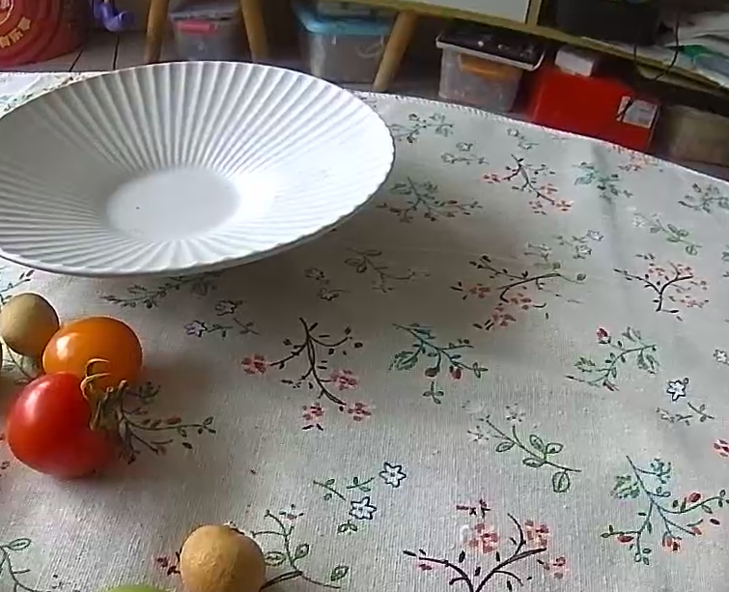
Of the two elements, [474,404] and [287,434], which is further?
[474,404]

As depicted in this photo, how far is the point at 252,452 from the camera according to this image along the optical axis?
245mm

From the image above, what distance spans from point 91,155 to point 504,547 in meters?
0.281

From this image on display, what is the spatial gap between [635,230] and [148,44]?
1.154m

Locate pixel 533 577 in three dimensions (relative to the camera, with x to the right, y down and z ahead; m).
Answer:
(0.057, 0.090, 0.218)

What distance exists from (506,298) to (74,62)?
124.9 cm

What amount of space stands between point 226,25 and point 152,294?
1.104 meters

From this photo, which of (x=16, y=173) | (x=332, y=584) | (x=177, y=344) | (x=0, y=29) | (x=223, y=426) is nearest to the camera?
(x=332, y=584)

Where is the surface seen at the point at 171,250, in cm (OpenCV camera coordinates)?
(-7.9, -2.0, 29.1)

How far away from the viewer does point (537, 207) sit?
0.406m

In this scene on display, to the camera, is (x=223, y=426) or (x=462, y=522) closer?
(x=462, y=522)

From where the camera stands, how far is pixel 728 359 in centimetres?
31.8

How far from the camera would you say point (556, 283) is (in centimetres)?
34.8

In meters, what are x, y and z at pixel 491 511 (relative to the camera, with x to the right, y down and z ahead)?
(0.044, 0.072, 0.235)

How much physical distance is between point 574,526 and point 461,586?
50mm

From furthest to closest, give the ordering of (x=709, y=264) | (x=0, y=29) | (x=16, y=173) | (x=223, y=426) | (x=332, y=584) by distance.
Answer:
(x=0, y=29) → (x=709, y=264) → (x=16, y=173) → (x=223, y=426) → (x=332, y=584)

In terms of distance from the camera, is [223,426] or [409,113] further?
[409,113]

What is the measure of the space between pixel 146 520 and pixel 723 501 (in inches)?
8.44

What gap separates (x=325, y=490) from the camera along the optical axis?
23.6cm

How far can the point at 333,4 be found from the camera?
4.107 ft

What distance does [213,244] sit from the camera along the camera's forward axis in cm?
29.1

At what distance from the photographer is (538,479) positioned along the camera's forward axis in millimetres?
248

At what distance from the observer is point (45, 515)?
0.696 ft
